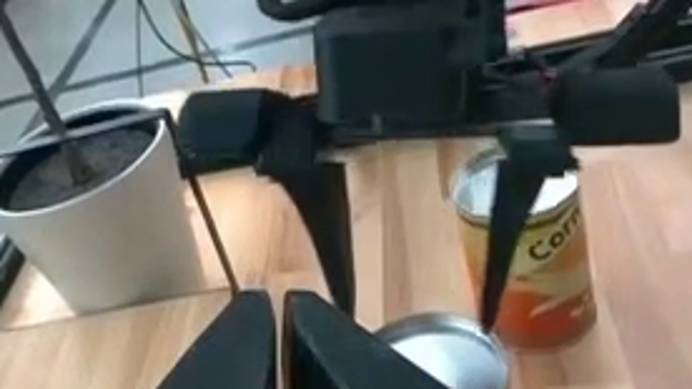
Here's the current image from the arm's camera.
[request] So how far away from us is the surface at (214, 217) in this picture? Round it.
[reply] About 0.68m.
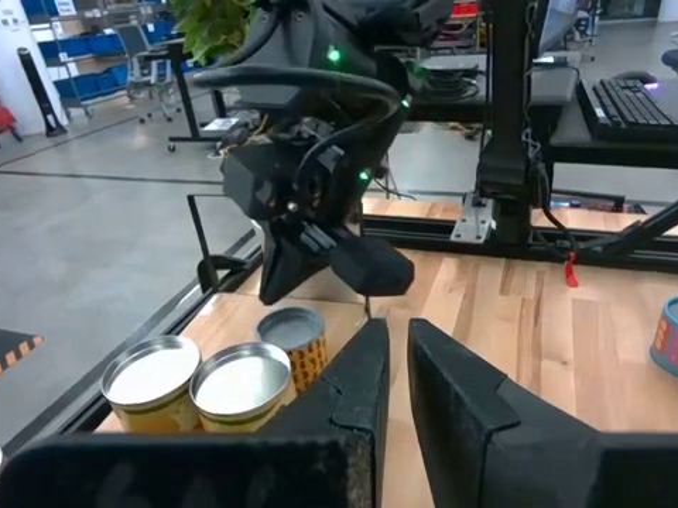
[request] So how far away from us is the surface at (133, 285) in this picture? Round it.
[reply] About 2.49m.
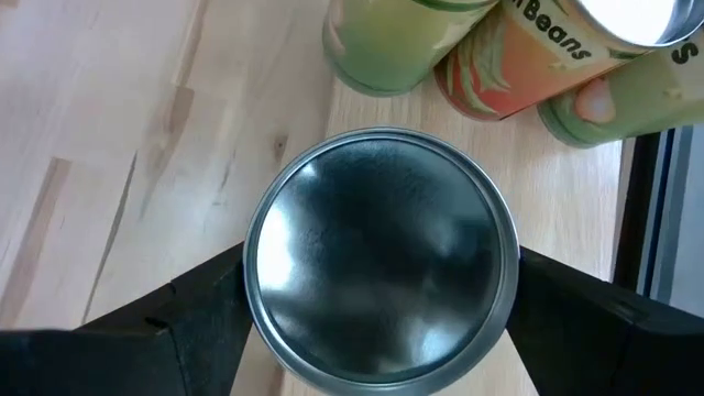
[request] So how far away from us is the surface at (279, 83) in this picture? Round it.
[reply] About 0.24m.
